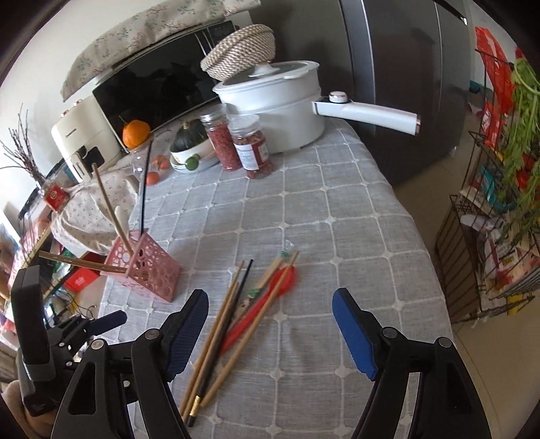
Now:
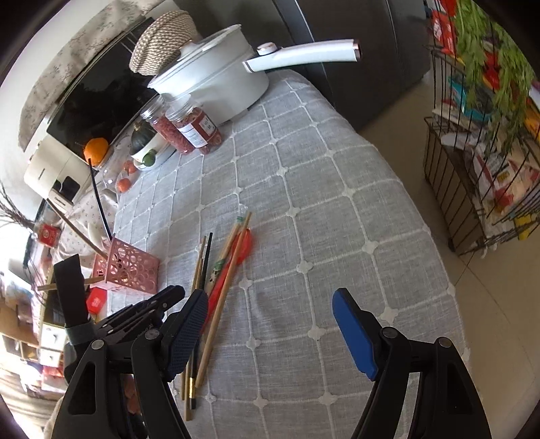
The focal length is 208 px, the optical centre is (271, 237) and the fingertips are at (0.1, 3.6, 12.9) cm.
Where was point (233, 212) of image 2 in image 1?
[276, 245]
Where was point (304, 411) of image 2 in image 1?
out of view
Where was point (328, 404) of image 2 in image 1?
[341, 434]
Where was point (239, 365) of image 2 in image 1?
[257, 392]
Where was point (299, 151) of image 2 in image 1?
[348, 205]
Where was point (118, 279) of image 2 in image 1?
[138, 277]
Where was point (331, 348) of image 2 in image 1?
[354, 386]
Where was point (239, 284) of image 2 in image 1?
[274, 316]
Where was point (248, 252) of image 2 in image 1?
[288, 288]
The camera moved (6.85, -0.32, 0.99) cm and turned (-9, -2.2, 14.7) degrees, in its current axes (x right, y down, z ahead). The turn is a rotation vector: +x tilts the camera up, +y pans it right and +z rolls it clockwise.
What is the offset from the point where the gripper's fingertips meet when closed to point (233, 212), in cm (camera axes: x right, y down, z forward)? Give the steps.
Same point in image 1: (276, 245)
Lens distortion: small
Without the rotation = (276, 245) rotated by (9, 2.2, -14.7) degrees = (282, 210)
Parallax in x = 282 - 233 = 49 px
Pixels from centre = 282 - 271 = 11 px
Depth = (focal length * move right - pixels from centre * move ahead) / parallax = (208 * 6.85 - 11 * 0.99) / 49 = (1424.8 - 10.89) / 49 = 1413.91 / 49 = 28.9 cm
Right of the camera = (x - centre x) * depth / focal length = (233 - 271) * 28.9 / 208 = -5.3 cm
Down from the camera = (y - centre y) * depth / focal length = (212 - 237) * 28.9 / 208 = -3.5 cm
Offset = (right, down, depth) - fingertips = (-5.3, -3.5, 28.9) - (0.1, 3.6, 12.9) = (-5.4, -7.1, 16.0) cm
Between the fingers? no
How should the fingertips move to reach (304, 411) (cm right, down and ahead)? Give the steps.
Same point in image 1: out of view, so can't triangulate
Depth by eye ~ 14.8 cm
Right of the camera ~ 3.3 cm
Down from the camera ~ 17.0 cm
Offset = (right, down, depth) - fingertips = (3.3, 17.0, 14.8) - (0.1, 3.6, 12.9) = (3.2, 13.4, 1.9) cm
Between the fingers? no
